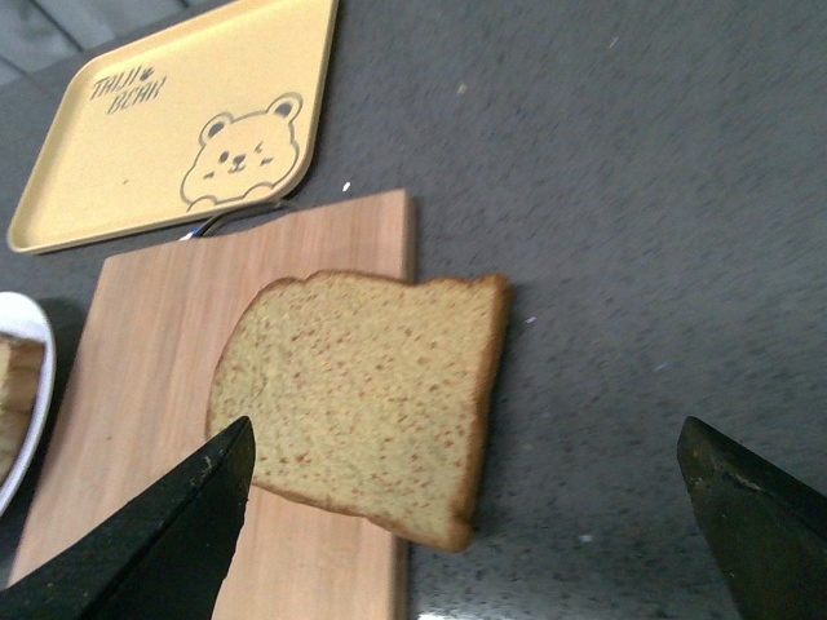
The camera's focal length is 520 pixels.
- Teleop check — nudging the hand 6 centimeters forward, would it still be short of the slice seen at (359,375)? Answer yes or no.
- Yes
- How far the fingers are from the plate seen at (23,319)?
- Estimated at 14.8 inches.
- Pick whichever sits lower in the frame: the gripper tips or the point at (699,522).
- The point at (699,522) is lower in the frame.
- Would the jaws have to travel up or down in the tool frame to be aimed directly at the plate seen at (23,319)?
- The gripper should go down.
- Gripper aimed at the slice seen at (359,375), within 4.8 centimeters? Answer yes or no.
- No
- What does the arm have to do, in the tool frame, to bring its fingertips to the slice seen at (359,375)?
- Move the gripper 1.3 inches left, 2.7 inches down and 4.4 inches forward.
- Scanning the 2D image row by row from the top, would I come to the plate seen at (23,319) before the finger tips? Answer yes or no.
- Yes.
